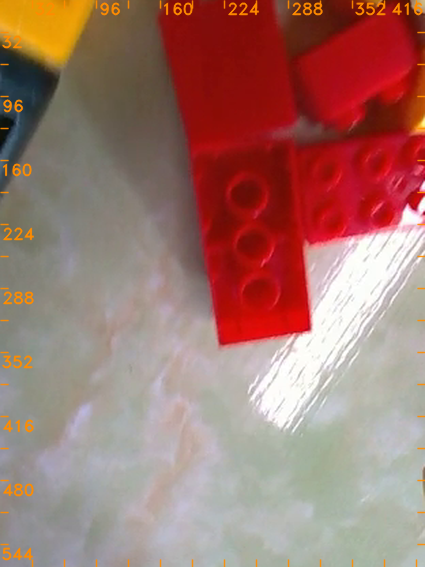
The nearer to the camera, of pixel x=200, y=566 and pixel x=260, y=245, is pixel x=260, y=245.
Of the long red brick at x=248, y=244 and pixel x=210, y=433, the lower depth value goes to the long red brick at x=248, y=244.
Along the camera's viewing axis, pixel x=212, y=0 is 13.7 centimeters out.
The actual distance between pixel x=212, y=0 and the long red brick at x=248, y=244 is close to 7.2 centimeters.
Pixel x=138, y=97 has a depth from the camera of 17.3 centimeters.
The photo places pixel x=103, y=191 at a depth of 18.2 centimeters.
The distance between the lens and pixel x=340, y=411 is 21.2 centimeters.
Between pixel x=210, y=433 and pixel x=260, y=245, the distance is 8.3 centimeters.
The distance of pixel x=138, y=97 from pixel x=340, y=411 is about 14.1 centimeters.
